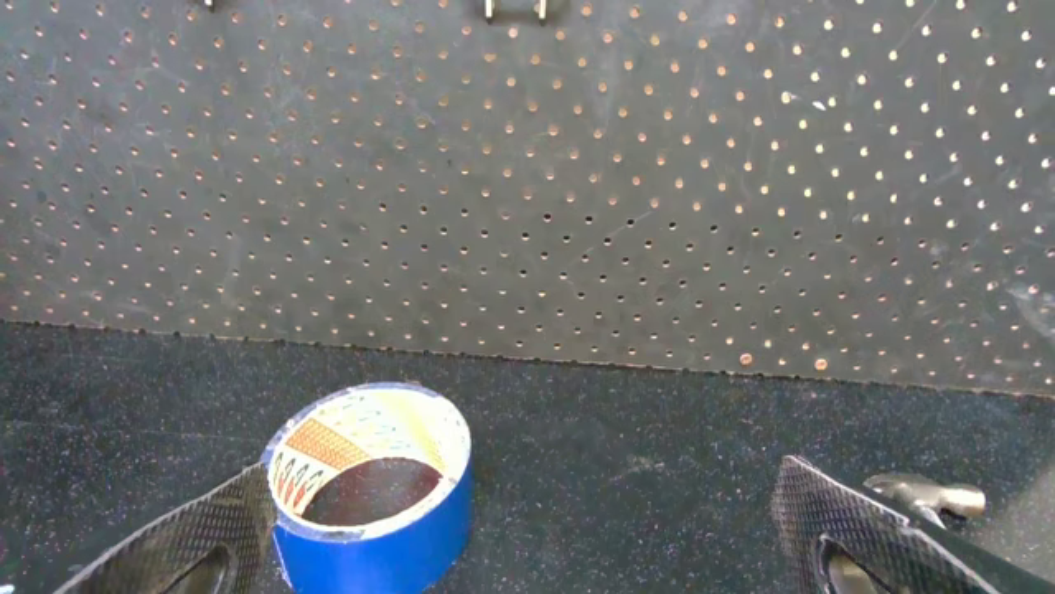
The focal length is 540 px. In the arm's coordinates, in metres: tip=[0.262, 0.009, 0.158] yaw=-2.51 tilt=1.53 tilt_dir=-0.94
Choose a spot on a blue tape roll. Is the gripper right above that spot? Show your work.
Blue tape roll: at (388, 528)
Going straight down, the gripper lands: below the image
Error right in the image ≈ -0.048 m
Error up in the image ≈ 0.060 m
Image right, in the arm's axes = (cos(yaw), sin(yaw)) = (cos(-2.51), sin(-2.51)) = (-0.807, -0.590)
Image up, in the arm's axes = (-sin(yaw), cos(yaw)) = (0.590, -0.807)
Move = error right * image right + error up * image up = -0.048 * (-0.807, -0.590) + 0.060 * (0.590, -0.807) = (0.074, -0.020) m
New position = tip + move = (0.262, 0.009) + (0.074, -0.020) = (0.336, -0.011) m
Distance to move = sqrt(0.074^2 + (-0.020)^2) = 0.077 m
Lined up (within 0.02 m)? 0.077 >= 0.02, so no
